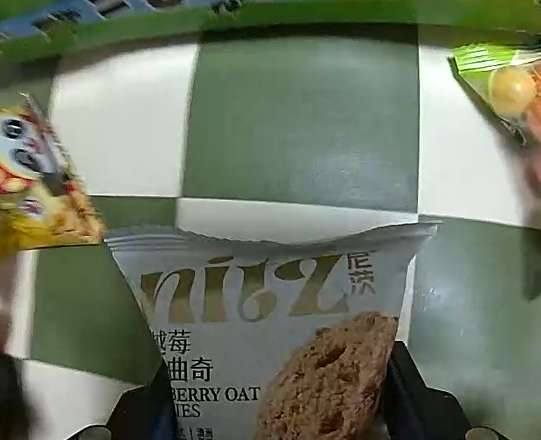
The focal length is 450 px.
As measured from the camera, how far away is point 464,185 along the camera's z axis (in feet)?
0.40

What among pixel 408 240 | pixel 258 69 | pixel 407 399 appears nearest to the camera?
pixel 407 399

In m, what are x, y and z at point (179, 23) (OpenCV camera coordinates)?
(-0.031, -0.066, 0.140)

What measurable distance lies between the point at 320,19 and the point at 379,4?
0.02 metres

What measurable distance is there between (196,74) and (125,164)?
0.129ft

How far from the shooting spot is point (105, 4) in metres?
0.13

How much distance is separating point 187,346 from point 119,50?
11.7 centimetres

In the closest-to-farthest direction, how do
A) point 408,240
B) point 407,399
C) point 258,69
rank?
point 407,399 < point 408,240 < point 258,69

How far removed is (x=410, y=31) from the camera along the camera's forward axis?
132 millimetres

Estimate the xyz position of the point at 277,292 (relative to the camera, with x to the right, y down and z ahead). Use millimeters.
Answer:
(2, 17, 107)

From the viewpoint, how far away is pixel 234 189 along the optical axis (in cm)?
13.9

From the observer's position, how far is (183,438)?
0.10 m

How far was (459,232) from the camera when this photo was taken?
121 mm

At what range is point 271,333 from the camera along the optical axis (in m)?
0.10

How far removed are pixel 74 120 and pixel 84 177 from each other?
0.080 ft

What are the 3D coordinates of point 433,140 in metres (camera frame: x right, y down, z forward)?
(0.048, -0.024, 0.126)

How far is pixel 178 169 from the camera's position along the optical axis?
0.14 m

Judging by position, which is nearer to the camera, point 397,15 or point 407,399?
point 407,399

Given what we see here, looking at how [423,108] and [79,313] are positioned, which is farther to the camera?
[79,313]

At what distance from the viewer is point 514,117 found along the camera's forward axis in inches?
4.67

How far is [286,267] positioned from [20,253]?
120 millimetres

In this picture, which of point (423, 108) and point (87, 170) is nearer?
point (423, 108)

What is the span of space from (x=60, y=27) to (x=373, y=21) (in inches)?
4.27
